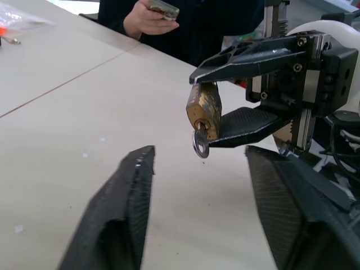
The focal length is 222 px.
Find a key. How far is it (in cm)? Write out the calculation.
Pixel: (199, 141)
Edge pixels: (201, 124), (201, 157)
Size in pixels = 157 - 124 = 33 px
Actual size ≈ 1.6 cm
Depth = focal length * actual size / size in pixels = 222 * 1.6 / 33 = 10.8 cm
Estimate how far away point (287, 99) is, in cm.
14.0
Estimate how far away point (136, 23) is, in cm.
61.7
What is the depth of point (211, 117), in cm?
10.0
